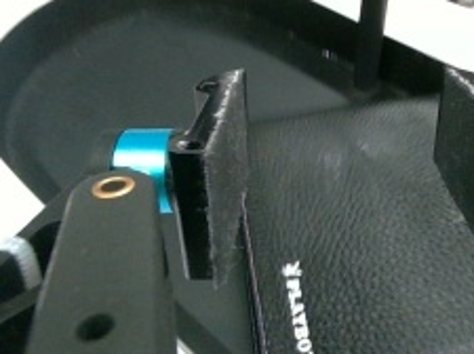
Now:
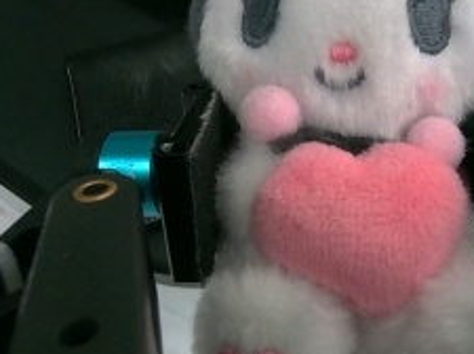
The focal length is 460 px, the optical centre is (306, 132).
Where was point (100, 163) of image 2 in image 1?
on the gripper
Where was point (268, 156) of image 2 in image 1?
out of view
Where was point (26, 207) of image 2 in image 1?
hidden
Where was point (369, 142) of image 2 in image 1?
out of view
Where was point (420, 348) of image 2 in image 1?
out of view
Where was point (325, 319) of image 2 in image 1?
out of view
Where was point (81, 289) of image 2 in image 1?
on the gripper
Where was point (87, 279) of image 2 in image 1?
on the gripper
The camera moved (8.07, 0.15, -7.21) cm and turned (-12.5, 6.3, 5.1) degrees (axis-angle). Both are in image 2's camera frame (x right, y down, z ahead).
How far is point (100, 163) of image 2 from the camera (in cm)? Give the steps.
Match in image 1: it moves with the camera, so can't triangulate
Estimated depth ≈ 8.0 cm
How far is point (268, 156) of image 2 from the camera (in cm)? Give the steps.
Match in image 1: out of view, so can't triangulate
Estimated depth ≈ 8.7 cm
